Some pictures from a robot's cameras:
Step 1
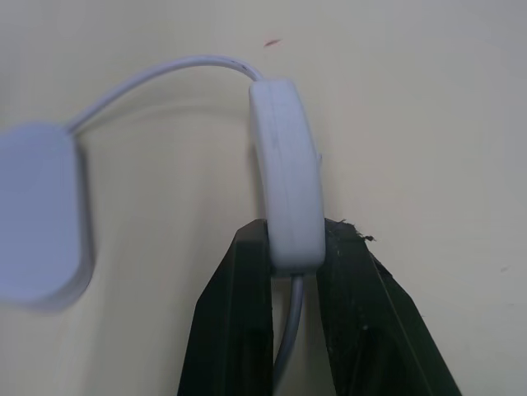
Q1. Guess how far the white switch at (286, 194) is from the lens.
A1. 7.7 cm

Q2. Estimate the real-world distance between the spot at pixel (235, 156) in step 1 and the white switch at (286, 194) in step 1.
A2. 5.6 cm

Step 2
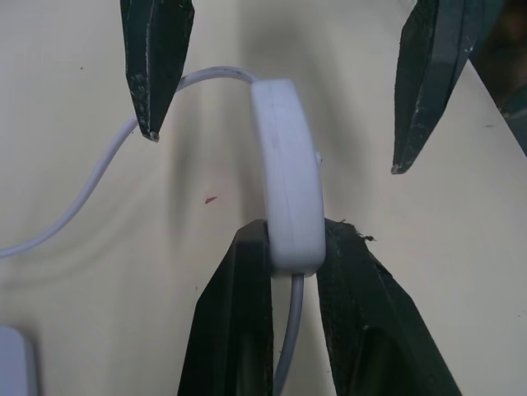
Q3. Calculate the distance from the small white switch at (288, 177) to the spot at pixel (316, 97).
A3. 13.8 cm

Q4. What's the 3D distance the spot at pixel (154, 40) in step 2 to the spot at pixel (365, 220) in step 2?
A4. 11.7 cm

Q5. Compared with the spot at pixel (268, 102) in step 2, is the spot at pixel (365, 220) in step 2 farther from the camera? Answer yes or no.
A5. yes

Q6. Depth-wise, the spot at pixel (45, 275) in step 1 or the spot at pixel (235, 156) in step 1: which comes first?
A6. the spot at pixel (45, 275) in step 1

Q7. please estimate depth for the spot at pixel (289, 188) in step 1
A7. 7.7 cm

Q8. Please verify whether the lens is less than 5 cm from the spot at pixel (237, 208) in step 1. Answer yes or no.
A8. no

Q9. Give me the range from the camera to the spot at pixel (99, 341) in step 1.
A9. 10.3 cm

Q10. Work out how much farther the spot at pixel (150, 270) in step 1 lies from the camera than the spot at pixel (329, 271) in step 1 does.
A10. 3.9 cm

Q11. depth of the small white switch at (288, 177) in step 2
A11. 7.9 cm

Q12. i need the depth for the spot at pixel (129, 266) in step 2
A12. 15.8 cm

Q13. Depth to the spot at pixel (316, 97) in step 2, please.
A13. 20.1 cm

